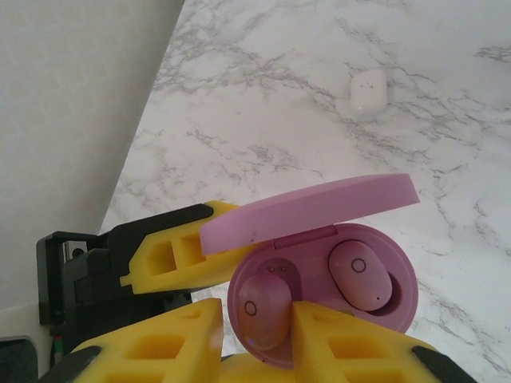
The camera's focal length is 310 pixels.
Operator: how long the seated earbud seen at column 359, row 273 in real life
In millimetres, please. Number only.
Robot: 21
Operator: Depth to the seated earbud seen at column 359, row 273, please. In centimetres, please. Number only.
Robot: 9
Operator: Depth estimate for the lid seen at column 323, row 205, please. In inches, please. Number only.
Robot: 3
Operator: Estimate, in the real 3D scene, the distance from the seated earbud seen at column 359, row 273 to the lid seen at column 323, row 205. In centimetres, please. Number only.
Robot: 3
